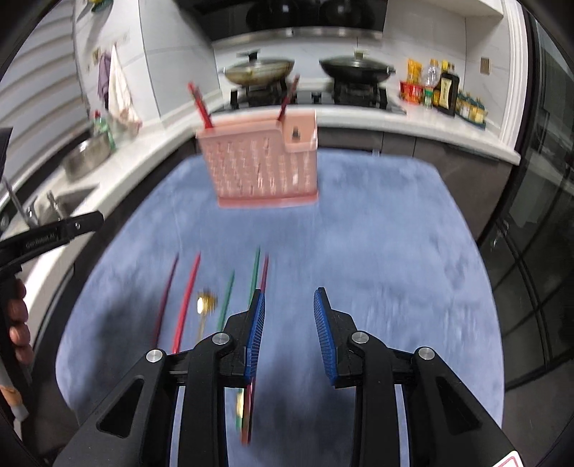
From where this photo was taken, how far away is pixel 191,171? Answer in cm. 51.8 cm
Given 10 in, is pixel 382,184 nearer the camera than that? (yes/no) no
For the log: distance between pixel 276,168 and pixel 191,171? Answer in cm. 30.6 cm
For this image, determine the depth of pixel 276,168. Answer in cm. 33.3 cm
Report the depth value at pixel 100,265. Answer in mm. 326 mm
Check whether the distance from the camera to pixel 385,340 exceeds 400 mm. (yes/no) no
